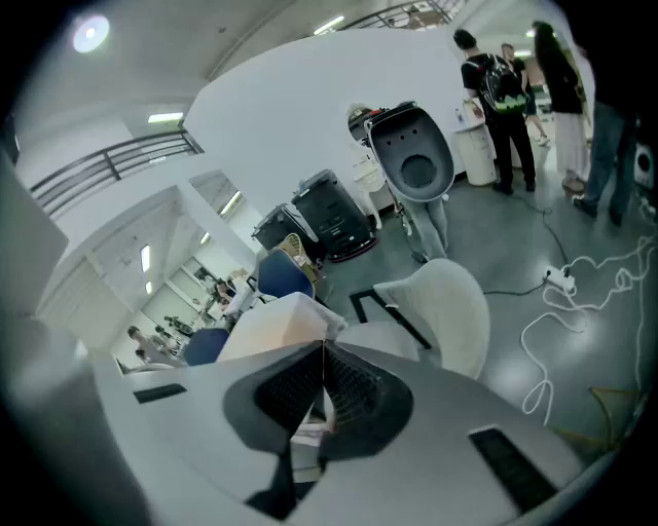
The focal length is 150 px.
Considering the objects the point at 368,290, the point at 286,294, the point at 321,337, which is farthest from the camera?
the point at 286,294

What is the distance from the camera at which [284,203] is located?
223.7 centimetres

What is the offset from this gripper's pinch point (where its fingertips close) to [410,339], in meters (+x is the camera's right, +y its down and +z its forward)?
(0.342, 0.230, 0.420)

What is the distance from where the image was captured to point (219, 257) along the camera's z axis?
5660 millimetres

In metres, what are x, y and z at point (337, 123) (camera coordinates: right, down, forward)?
(0.177, -1.882, 1.617)

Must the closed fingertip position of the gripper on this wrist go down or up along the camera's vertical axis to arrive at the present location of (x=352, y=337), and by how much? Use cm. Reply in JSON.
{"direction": "down", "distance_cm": 27.8}

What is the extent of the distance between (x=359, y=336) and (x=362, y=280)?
37.72 inches

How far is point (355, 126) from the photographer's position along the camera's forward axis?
1.605 meters

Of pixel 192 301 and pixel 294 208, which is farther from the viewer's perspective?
pixel 192 301

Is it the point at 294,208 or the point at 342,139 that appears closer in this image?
the point at 342,139

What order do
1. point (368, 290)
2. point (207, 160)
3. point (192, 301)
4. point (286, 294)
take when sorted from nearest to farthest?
point (368, 290) → point (286, 294) → point (207, 160) → point (192, 301)

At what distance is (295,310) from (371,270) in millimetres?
1091

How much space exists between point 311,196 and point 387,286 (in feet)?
4.660

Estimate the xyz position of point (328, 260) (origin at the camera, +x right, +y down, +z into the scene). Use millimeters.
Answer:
(62, -94, 2325)

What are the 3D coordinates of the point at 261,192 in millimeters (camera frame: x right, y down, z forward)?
(-1079, -1281, 2433)

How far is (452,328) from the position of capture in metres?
0.225

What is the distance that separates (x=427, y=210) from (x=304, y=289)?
1093 mm

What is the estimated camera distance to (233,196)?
4249 mm

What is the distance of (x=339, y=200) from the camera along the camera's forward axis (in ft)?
5.409

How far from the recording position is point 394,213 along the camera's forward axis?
2124 millimetres

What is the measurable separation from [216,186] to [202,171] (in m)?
1.661

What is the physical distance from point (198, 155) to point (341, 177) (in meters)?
2.539

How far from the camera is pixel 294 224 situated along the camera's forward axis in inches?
85.74

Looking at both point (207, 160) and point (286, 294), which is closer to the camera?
point (286, 294)

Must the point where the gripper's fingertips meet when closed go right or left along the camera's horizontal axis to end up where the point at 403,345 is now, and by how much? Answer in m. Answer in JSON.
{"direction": "right", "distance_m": 0.309}

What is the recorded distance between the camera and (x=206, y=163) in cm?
203.0

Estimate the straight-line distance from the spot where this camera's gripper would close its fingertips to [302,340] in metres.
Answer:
0.666
